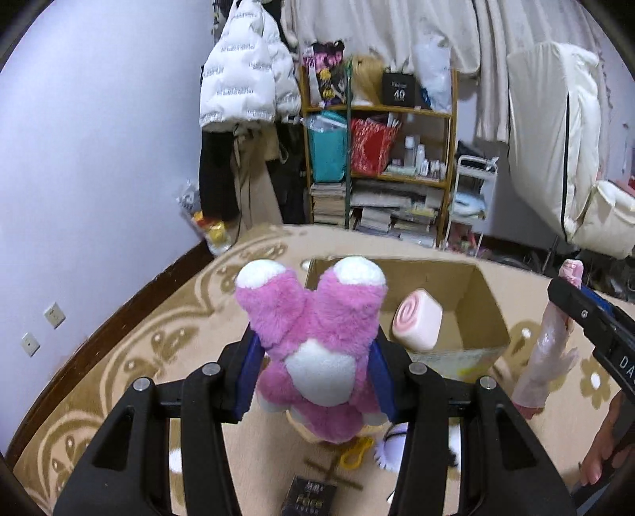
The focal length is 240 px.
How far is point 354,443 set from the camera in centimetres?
21.6

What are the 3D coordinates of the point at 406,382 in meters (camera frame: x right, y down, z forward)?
(0.032, 0.042, 0.071)

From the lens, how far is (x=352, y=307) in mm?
94

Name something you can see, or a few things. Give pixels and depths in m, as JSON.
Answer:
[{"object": "pink plush toy", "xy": [317, 337], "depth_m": 0.100}, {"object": "cardboard box", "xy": [480, 294], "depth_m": 0.284}, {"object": "carpet", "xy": [158, 337], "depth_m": 0.364}, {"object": "spiral", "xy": [416, 323], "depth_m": 0.293}]

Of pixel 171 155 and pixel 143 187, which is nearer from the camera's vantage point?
pixel 143 187

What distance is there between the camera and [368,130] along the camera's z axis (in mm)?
952

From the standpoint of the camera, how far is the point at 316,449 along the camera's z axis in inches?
8.75

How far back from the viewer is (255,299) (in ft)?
0.321

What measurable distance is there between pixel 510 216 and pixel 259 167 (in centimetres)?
145.1

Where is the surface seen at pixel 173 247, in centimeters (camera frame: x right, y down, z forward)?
(-74.6, -6.2, 115.1)

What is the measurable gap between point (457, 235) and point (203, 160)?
1.369 m

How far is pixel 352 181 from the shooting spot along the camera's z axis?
1.172m

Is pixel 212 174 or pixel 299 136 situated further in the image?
pixel 299 136

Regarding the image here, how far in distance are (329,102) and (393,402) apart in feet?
3.808

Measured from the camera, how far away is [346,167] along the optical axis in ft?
3.464

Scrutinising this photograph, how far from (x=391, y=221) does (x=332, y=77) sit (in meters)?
0.767

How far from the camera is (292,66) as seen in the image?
2.689 feet

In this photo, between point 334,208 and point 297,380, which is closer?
point 297,380
